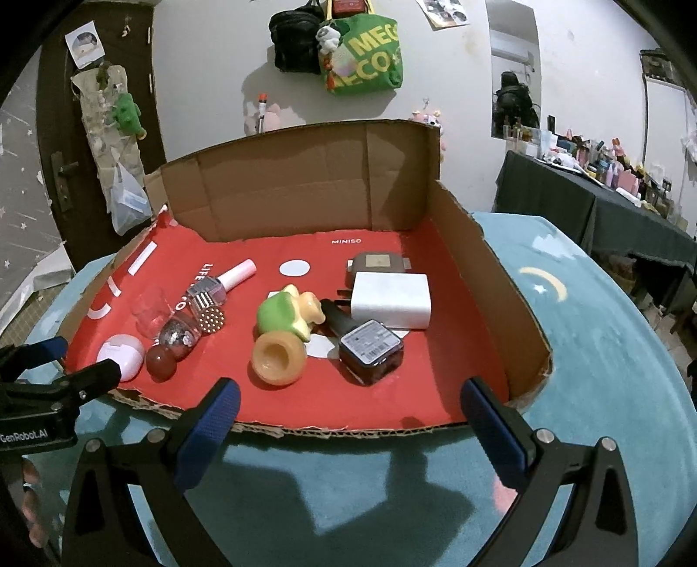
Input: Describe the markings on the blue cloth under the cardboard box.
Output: It has a pale yellow crescent moon, a small white star and a whitish cloud shape.
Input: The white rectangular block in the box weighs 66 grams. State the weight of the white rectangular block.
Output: The white rectangular block weighs 66 grams.
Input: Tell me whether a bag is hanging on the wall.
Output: Yes, there is.
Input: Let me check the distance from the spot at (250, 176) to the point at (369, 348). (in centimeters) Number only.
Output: 25.5
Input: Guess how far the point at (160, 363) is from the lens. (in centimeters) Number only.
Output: 16.0
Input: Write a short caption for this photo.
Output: Gripper facing a box of small objects
